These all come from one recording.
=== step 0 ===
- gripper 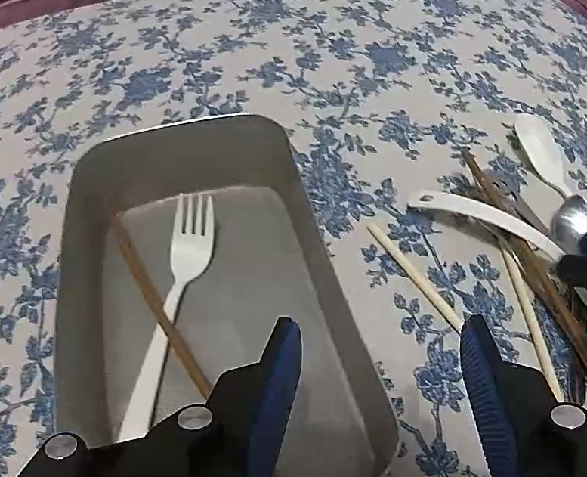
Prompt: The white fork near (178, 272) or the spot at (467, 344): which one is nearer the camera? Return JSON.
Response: {"estimate": "spot at (467, 344)"}

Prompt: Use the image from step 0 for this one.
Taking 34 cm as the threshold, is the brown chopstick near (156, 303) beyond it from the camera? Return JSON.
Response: {"estimate": false}

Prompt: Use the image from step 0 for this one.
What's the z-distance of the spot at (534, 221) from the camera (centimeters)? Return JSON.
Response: {"estimate_cm": 26.8}

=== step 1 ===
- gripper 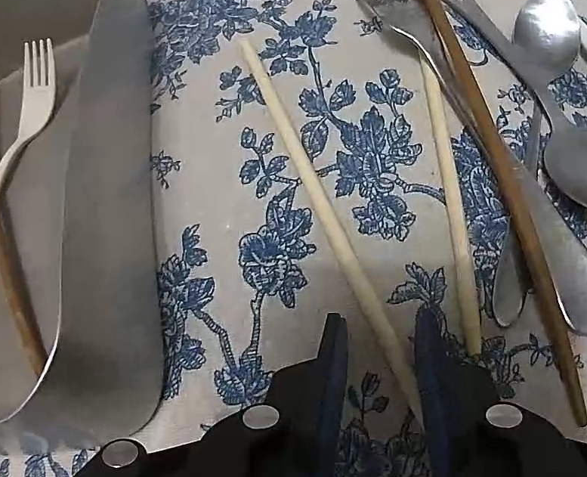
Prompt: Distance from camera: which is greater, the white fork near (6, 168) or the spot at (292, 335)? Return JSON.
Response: {"estimate": "white fork near (6, 168)"}

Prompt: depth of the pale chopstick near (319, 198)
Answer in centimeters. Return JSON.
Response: {"estimate_cm": 15.2}

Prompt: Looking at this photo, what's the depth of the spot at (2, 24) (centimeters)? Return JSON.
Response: {"estimate_cm": 19.9}

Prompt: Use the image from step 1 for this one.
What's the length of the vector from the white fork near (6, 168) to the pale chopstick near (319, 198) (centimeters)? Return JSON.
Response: {"estimate_cm": 14.7}

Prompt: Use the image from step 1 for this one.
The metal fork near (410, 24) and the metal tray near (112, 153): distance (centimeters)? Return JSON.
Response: {"estimate_cm": 12.2}

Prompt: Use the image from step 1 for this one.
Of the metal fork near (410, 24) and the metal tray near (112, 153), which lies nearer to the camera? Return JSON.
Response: {"estimate": "metal tray"}

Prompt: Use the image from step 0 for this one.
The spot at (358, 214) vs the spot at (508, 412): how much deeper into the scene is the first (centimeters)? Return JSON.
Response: {"estimate_cm": 20.4}

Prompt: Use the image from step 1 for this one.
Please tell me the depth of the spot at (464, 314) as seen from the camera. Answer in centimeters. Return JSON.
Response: {"estimate_cm": 12.5}

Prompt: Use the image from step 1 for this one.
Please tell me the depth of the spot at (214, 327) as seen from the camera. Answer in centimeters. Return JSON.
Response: {"estimate_cm": 14.1}

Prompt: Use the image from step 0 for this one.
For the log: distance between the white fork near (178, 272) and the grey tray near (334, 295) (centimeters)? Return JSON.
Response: {"estimate_cm": 8.8}

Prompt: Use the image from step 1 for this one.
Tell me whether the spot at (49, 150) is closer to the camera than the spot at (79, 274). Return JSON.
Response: {"estimate": false}

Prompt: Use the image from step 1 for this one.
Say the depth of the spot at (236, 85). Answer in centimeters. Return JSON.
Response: {"estimate_cm": 18.4}

